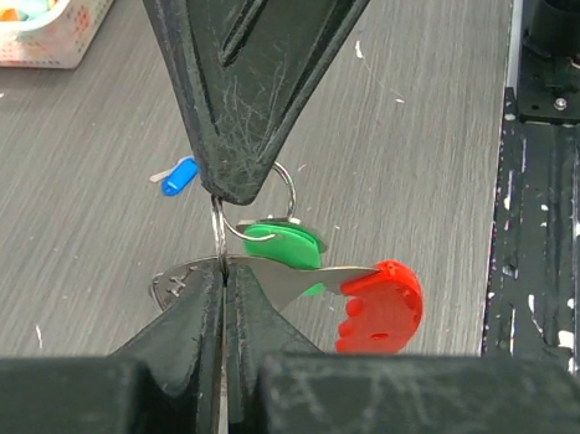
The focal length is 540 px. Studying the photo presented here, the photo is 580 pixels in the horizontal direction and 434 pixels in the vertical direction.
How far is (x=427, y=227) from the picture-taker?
48.2 centimetres

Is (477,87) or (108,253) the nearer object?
(108,253)

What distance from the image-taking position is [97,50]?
2.218 feet

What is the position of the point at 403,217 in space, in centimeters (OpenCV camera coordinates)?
(9.8, 0.0, 48.9)

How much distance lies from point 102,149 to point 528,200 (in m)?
0.430

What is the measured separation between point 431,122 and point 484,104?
54 millimetres

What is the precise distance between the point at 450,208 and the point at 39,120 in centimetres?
47.7

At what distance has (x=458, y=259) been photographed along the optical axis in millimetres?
462

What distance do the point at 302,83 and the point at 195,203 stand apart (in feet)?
1.317

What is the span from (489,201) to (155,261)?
0.305 m

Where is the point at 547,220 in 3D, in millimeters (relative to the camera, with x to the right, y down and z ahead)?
(212, 2, 470)

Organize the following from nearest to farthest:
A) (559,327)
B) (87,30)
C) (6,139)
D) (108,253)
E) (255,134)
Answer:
(255,134)
(559,327)
(108,253)
(6,139)
(87,30)

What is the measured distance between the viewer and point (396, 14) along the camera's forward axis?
2.055 feet

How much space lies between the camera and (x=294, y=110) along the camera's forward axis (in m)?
0.138

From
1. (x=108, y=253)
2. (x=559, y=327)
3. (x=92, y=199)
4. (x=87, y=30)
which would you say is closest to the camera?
(x=559, y=327)

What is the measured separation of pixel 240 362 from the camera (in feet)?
0.259

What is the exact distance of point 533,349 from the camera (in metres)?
0.417

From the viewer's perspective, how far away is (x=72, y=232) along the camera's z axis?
1.742 feet

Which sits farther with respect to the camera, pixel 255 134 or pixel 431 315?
pixel 431 315

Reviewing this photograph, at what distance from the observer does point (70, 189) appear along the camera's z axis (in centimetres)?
56.1

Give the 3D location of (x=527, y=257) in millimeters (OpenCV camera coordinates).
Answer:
(189, 32, 455)

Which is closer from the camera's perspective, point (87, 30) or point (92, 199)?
point (92, 199)

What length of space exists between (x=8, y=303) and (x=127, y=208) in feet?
0.486
